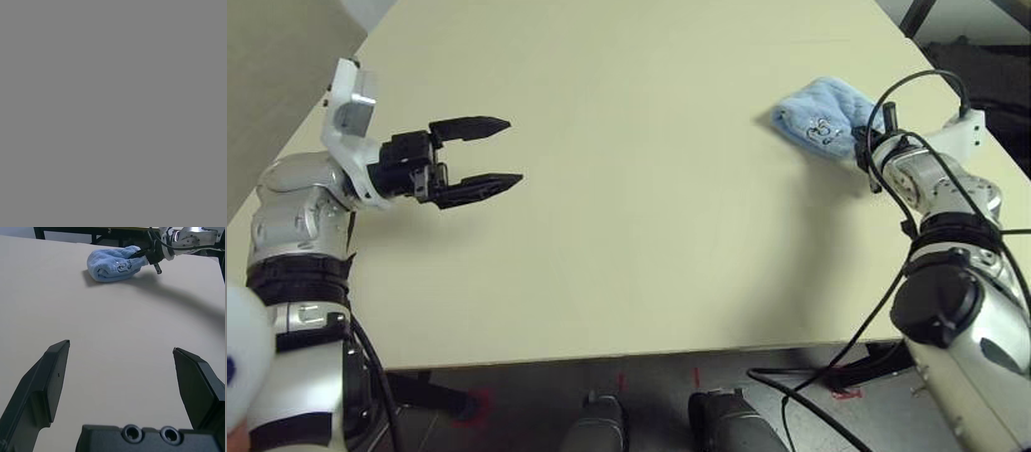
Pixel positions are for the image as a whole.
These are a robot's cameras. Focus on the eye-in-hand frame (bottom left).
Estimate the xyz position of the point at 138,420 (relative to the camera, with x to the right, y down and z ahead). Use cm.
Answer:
(3.2, 10.2, 23.1)

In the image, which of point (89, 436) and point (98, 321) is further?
point (98, 321)

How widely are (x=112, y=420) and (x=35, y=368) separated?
17.3cm

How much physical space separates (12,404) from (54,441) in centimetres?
17.3

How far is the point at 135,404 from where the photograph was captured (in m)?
0.248

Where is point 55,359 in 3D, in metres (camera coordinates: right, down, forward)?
(-0.030, 0.010, 0.094)

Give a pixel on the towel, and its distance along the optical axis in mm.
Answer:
(114, 264), 497 mm

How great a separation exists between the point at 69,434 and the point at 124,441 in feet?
0.613

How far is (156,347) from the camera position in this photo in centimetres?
32.5

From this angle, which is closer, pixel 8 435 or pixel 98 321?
pixel 8 435

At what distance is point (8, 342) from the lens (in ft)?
1.071

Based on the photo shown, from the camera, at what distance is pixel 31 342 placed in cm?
32.6

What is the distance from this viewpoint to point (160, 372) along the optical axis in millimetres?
285

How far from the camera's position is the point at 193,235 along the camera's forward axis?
0.412 metres

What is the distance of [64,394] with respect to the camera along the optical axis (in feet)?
0.844

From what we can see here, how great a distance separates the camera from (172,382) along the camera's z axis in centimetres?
27.2

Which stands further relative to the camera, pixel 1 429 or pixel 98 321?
pixel 98 321

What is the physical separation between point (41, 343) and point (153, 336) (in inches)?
8.05
